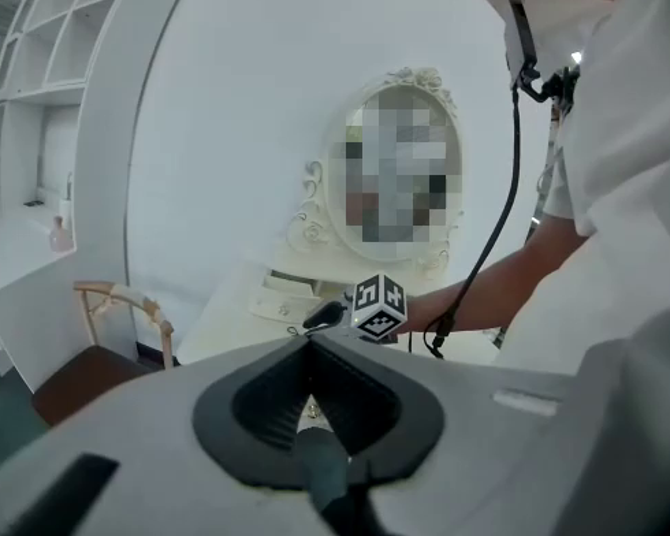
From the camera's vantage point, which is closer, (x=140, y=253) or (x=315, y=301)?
(x=315, y=301)

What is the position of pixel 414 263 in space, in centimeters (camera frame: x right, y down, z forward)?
(32.2, -1.5, 82.3)

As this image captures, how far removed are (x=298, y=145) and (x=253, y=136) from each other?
15.3 cm

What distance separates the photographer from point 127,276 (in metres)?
0.638

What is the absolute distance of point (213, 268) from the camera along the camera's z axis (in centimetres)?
70.9

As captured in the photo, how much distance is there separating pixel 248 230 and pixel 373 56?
765mm

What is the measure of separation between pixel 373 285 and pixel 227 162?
60.3 centimetres

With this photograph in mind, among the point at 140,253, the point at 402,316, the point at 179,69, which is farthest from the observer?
the point at 140,253

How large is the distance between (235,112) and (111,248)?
687 millimetres

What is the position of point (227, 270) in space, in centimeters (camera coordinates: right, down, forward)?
(-40.5, 1.5, 71.9)

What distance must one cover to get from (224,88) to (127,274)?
85.8 cm

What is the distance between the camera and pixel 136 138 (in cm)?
44.1

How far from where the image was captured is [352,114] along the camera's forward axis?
0.542 m

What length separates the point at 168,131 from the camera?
1.542 ft

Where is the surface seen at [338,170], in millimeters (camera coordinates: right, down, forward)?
(17, -309, 611)

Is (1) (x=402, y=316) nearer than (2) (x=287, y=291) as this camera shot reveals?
Yes

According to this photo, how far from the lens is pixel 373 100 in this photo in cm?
54.7

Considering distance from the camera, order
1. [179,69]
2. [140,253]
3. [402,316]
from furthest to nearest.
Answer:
[140,253] → [179,69] → [402,316]

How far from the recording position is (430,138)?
2.153 feet

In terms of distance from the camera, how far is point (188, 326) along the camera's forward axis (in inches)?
31.61

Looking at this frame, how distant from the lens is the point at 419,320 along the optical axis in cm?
36.6

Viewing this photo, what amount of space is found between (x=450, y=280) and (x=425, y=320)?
683mm

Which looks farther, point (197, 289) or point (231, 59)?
point (197, 289)
